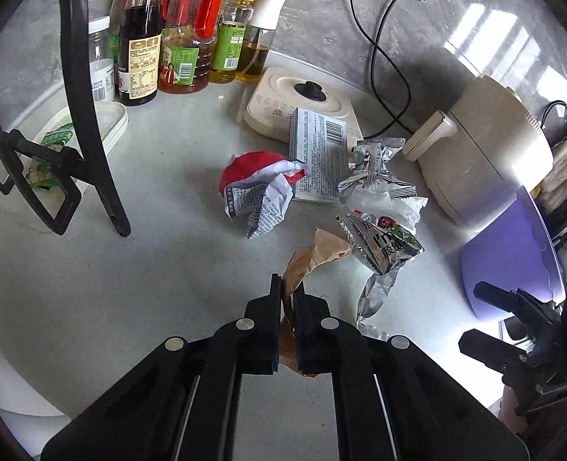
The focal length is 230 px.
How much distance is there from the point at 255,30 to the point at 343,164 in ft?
0.911

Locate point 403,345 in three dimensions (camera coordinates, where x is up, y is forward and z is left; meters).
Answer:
(-0.040, 0.063, -0.041)

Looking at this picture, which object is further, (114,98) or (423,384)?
(114,98)

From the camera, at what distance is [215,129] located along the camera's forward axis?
0.828 feet

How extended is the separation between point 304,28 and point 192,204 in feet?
1.279

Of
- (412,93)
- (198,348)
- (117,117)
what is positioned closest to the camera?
(198,348)

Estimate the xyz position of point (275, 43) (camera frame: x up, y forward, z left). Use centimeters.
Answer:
(36.4, 33.6, 1.7)

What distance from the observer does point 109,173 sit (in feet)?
0.340

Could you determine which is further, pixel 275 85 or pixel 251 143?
pixel 275 85

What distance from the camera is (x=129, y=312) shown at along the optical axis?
131mm

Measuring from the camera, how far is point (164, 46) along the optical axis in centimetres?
20.2

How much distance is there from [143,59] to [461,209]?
52.9 centimetres

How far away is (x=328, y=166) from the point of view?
0.227m

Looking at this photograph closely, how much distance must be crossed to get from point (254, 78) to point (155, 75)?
188mm

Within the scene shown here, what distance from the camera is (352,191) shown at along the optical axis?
20.2 centimetres

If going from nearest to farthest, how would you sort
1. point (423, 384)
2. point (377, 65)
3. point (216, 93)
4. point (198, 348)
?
1. point (423, 384)
2. point (198, 348)
3. point (216, 93)
4. point (377, 65)

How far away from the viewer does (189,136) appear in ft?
0.766

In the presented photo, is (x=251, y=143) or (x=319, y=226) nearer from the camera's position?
(x=319, y=226)

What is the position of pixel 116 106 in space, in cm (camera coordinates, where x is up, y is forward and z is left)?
(15.1, 19.4, 20.8)

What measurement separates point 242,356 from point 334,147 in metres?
0.223

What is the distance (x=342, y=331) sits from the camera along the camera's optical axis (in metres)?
0.076

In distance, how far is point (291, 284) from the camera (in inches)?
5.04

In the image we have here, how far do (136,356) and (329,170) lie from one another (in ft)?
0.785
